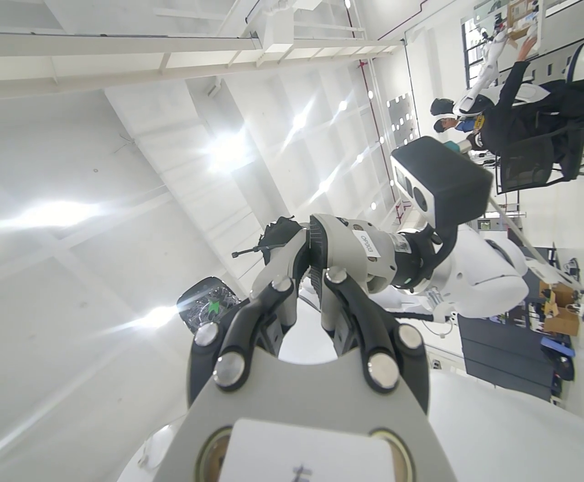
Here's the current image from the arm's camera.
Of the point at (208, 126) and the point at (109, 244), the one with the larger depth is the point at (208, 126).
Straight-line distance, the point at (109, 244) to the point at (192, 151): 2.4 m.
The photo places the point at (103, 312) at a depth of 3.7 m.
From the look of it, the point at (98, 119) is 3.7 m from the camera.
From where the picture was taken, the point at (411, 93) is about 6.5 m away.
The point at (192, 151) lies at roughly 4.6 m from the camera.
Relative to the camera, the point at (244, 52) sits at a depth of 4.2 m.
